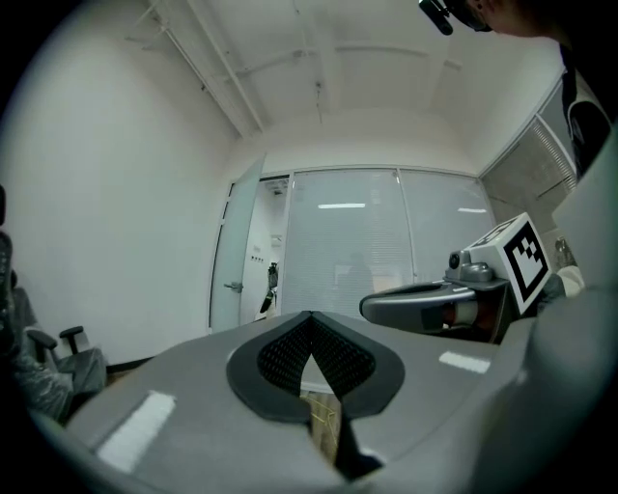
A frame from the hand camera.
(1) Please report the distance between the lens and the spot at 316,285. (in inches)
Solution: 49.6
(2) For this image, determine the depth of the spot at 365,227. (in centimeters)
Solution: 128.6
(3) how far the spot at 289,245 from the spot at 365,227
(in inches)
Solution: 29.1
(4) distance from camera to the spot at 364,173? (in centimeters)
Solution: 141.7
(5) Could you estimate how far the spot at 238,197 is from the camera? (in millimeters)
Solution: 1510
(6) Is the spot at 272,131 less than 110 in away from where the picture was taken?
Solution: yes
